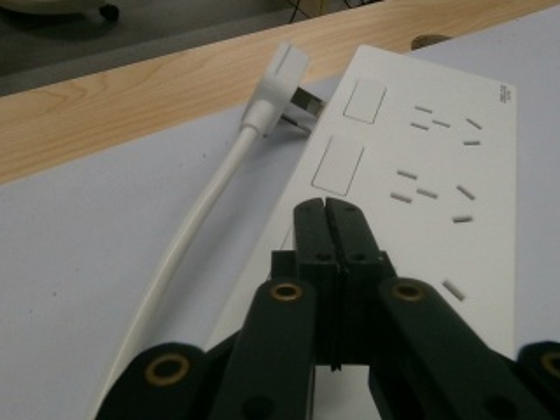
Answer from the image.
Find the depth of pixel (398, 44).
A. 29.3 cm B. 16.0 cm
A

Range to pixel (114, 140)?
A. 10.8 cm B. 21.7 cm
B

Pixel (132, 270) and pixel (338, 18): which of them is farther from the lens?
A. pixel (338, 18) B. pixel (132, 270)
A

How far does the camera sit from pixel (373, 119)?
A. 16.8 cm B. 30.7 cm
A

